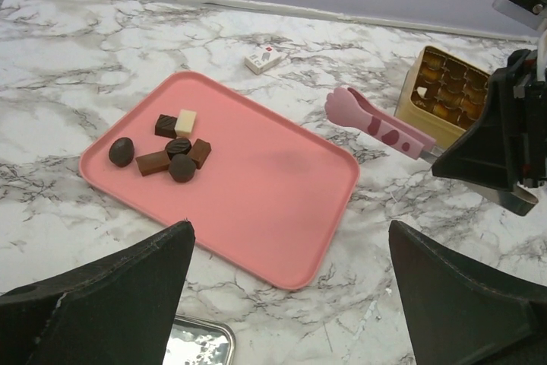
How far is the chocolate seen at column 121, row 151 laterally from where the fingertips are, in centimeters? left 20.8 centimeters
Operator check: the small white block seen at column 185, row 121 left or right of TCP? left
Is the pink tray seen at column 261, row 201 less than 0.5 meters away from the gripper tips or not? yes
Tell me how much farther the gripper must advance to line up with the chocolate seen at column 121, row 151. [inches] 7.8 inches
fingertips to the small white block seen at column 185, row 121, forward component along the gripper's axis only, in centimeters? 26.3 centimeters
